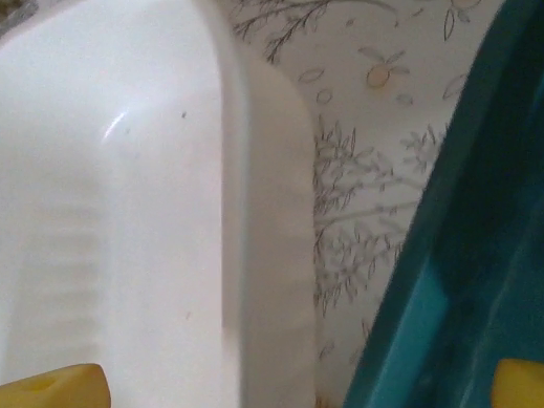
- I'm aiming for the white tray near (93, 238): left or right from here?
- left
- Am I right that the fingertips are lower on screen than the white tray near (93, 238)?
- yes
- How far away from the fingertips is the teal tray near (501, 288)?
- 71 millimeters
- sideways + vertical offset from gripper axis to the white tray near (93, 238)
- 117 millimeters left / 34 millimeters down
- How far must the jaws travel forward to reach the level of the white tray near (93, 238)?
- 142 millimeters
